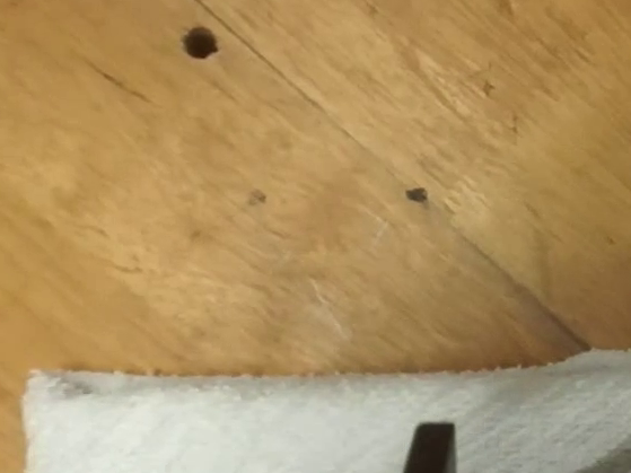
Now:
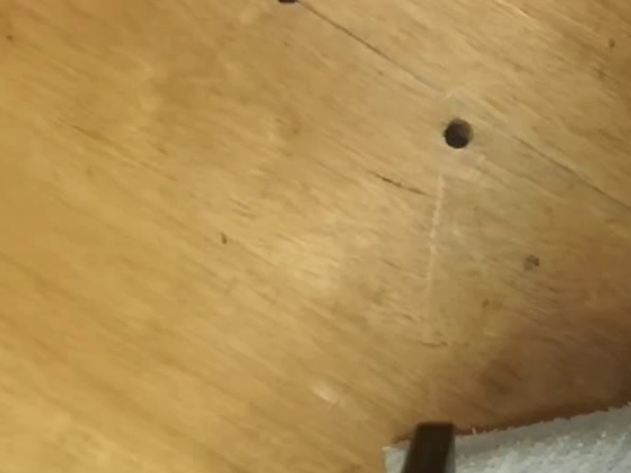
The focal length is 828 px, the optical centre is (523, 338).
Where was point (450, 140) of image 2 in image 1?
[190, 48]
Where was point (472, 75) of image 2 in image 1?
out of view
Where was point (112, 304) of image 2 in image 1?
out of view
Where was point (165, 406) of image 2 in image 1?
out of view
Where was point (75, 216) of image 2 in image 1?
out of view
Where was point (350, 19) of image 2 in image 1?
out of view
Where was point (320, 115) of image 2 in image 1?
out of view
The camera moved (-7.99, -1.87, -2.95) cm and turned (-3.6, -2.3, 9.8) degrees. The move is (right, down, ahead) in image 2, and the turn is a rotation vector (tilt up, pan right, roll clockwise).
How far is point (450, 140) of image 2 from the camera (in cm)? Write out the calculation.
Same point in image 1: (190, 48)
Lens distortion: small
Corrected for the turn = (190, 48) rotated by (3.6, 2.3, -9.8) degrees = (172, 53)
Disparity in x = 172 − 450 = -278 px
Pixels from centre = 172 − 523 = -351 px
Depth = (focal length × move right − pixels from centre × move ahead) / disparity = (828 × (-7.99) − (-351) × (-2.95)) / (-278) = (-6615.72 − 1035.45) / (-278) = -7651.17 / (-278) = 27.5 cm
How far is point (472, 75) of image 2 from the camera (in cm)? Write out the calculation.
Same point in image 1: out of view, so can't triangulate
Depth ≈ 27.5 cm
